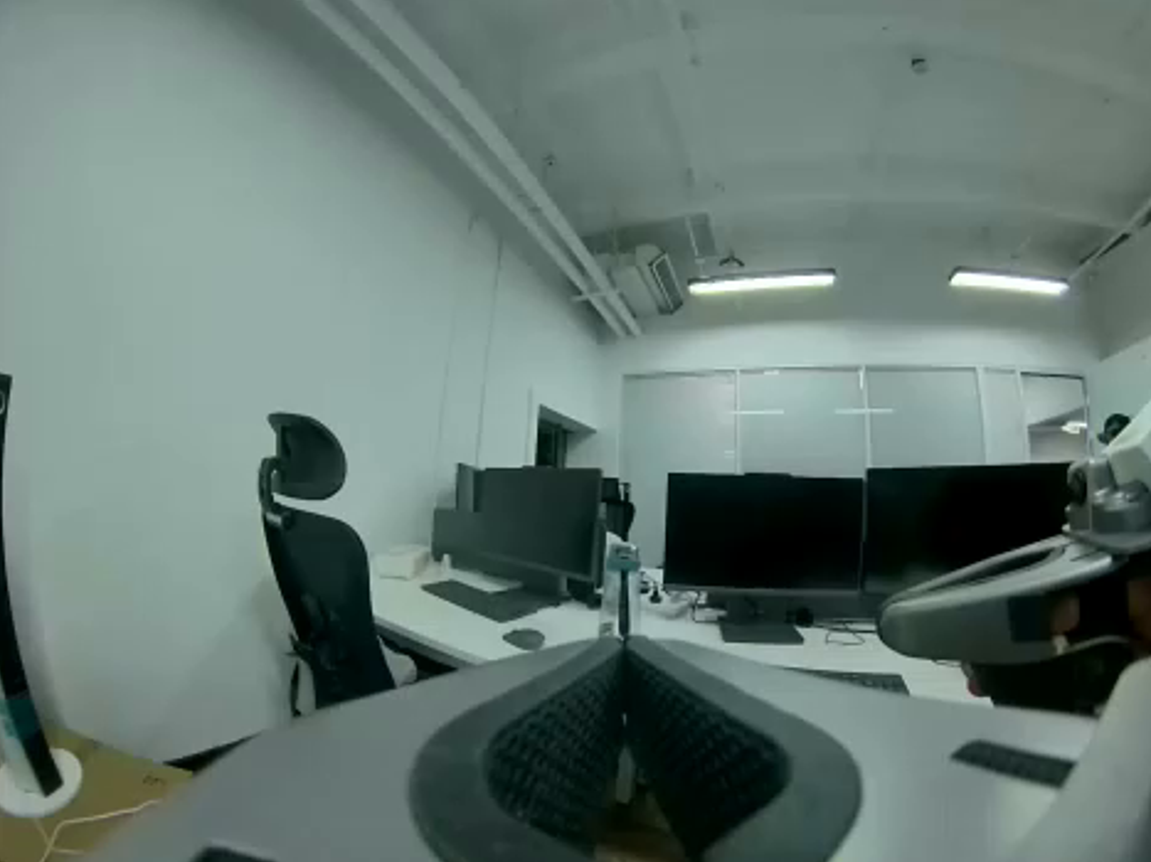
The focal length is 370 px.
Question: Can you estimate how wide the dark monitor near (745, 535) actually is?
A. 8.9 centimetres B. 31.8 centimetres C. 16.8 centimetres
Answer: B. 31.8 centimetres

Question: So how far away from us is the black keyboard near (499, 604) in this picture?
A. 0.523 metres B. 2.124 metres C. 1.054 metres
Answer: C. 1.054 metres

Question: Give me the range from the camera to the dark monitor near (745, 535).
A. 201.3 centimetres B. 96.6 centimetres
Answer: B. 96.6 centimetres

